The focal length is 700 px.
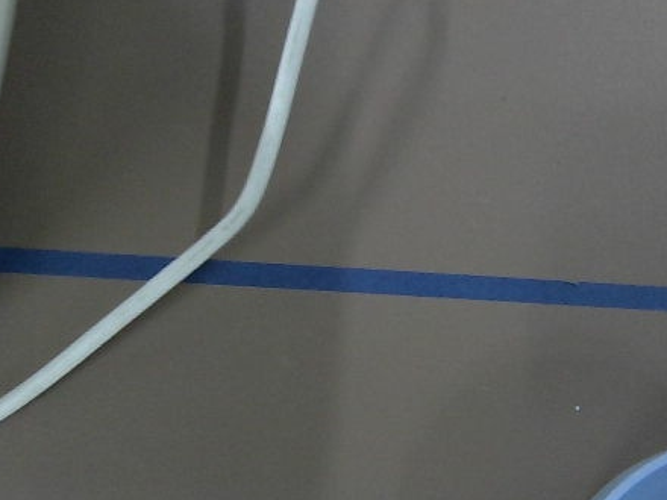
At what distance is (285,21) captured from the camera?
306 mm

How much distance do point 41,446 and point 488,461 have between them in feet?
0.560

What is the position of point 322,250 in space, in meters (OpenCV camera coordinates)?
(-0.004, 0.000, 0.287)

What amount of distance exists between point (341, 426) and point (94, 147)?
0.494 ft

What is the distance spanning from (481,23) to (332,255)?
122 millimetres

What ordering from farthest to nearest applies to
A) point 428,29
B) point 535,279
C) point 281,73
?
point 428,29
point 535,279
point 281,73

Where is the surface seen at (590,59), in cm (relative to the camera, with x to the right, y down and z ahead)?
(11.2, -8.3, 30.1)

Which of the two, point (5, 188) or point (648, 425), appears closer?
point (648, 425)

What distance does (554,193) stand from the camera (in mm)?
290

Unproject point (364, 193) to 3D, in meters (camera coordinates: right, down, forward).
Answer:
(0.013, -0.023, 0.291)

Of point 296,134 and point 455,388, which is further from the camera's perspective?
point 296,134

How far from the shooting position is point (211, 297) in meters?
0.284

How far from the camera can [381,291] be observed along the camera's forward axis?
0.929ft

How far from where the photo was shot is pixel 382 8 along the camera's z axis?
1.007 ft

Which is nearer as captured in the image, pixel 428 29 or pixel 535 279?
pixel 535 279

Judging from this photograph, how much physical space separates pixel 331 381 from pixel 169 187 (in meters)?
0.103

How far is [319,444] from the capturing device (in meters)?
0.272

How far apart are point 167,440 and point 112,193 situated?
10.1cm

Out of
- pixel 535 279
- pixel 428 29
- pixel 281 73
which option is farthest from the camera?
pixel 428 29

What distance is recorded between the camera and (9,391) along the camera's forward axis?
0.909 feet

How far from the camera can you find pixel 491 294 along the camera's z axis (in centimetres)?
28.2

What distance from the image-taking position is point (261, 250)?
287 mm

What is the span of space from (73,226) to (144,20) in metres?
0.093
